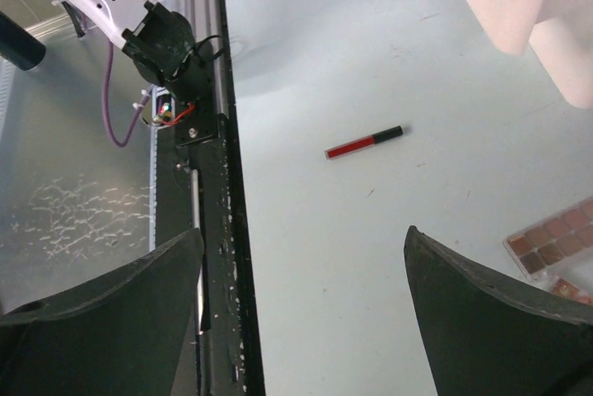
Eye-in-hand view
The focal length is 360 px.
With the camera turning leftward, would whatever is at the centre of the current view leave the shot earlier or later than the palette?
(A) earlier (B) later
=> B
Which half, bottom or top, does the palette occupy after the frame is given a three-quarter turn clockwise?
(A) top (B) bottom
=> A
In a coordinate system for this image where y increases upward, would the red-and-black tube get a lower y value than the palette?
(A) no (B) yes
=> A
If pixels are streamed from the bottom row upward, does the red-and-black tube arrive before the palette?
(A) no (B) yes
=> A
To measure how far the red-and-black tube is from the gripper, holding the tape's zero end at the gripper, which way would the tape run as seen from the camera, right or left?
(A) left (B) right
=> B
